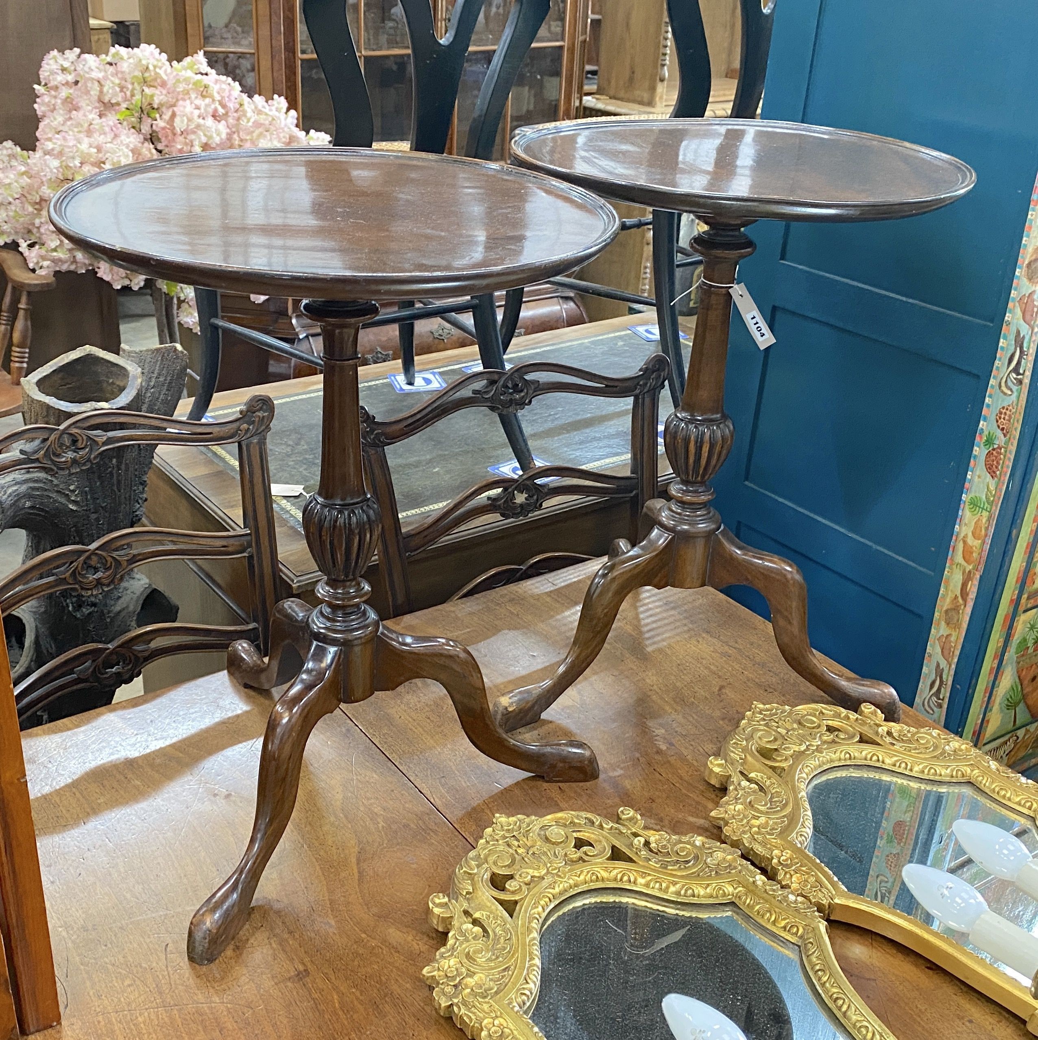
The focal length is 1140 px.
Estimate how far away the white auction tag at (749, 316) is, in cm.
156.2
